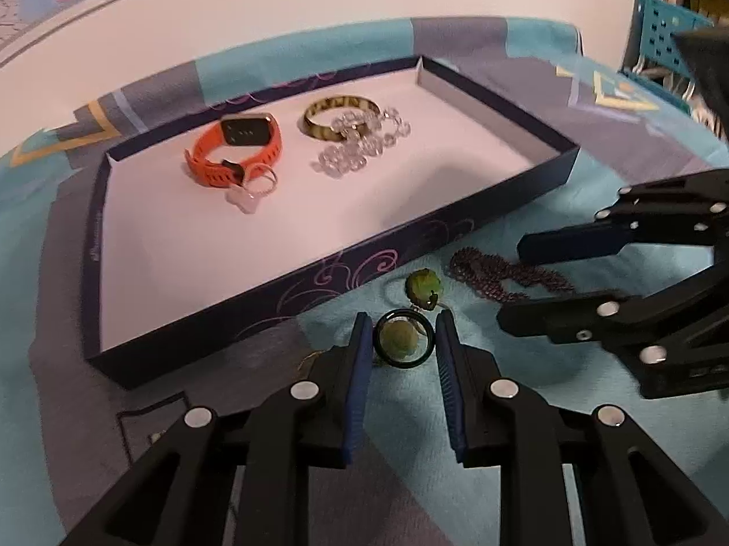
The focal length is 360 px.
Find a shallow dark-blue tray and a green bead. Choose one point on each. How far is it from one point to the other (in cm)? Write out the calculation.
Shallow dark-blue tray: at (341, 273), depth: about 15.0 cm
Green bead: at (423, 288), depth: about 16.1 cm
Difference across the image: about 3.7 cm
Depth difference = 16.1 - 15.0 = 1.1 cm
Distance = sqrt(difference across the image^2 + depth difference^2) = sqrt(3.7^2 + 1.1^2) = 3.9 cm
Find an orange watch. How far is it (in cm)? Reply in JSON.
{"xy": [237, 149], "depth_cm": 24.1}
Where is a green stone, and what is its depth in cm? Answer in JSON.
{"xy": [403, 339], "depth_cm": 14.0}
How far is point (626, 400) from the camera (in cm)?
12.6
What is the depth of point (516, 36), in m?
0.466
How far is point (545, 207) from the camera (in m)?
0.213
